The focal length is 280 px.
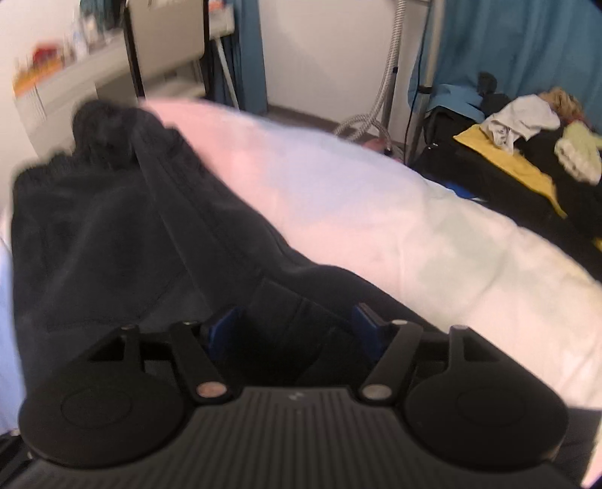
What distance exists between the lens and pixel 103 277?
18.0 cm

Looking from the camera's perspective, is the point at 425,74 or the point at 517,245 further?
the point at 425,74

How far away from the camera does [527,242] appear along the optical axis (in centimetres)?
22.3

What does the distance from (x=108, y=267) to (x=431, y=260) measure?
25.9cm

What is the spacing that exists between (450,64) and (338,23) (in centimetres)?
56.7

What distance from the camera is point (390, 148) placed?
1.04 m

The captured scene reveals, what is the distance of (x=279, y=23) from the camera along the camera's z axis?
1171mm

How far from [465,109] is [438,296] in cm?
86.0

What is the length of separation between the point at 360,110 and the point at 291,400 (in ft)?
4.82

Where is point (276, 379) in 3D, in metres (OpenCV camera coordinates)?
(-0.010, 0.070, 0.132)

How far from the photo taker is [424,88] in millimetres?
727

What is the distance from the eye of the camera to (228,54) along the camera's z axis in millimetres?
1322

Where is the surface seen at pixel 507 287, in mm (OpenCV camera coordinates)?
(183, 39, 193)

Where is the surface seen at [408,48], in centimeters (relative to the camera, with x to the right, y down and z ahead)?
(41.0, -71.5, 78.8)

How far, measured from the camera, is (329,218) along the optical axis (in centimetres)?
23.7

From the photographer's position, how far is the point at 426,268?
0.21 metres

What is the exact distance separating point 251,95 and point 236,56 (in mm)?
272

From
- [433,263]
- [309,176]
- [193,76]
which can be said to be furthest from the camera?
[193,76]

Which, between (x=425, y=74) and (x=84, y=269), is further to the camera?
(x=425, y=74)

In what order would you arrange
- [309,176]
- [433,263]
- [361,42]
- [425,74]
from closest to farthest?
[433,263] → [309,176] → [425,74] → [361,42]

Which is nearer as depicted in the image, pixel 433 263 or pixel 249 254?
pixel 249 254

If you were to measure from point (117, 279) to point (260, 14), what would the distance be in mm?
1646

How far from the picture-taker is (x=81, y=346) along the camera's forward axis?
0.419 feet
